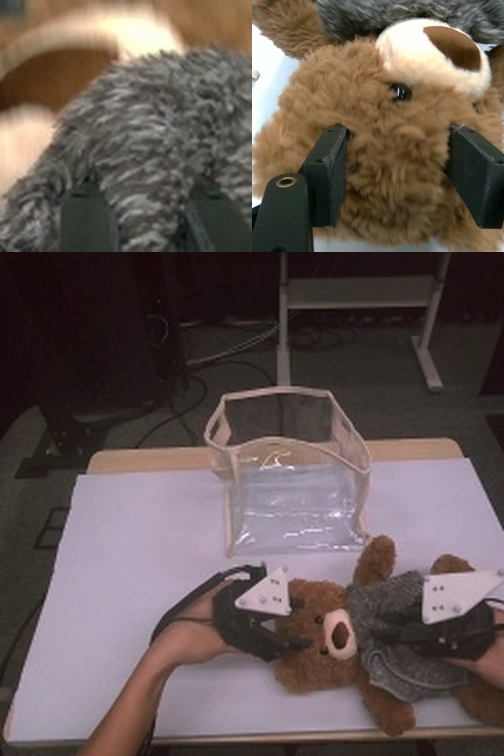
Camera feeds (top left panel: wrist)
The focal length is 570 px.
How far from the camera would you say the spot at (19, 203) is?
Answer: Approx. 9.8 cm.
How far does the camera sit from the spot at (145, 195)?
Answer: Approx. 9.4 cm.
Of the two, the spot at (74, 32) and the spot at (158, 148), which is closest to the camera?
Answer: The spot at (158, 148).
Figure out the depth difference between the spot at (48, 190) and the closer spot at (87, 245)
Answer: Approx. 2.2 cm.
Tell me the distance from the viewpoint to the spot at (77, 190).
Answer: Approx. 9.6 cm.
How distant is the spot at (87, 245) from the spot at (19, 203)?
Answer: Approx. 2.4 cm.
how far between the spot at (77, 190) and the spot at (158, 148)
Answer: Approx. 1.6 cm.
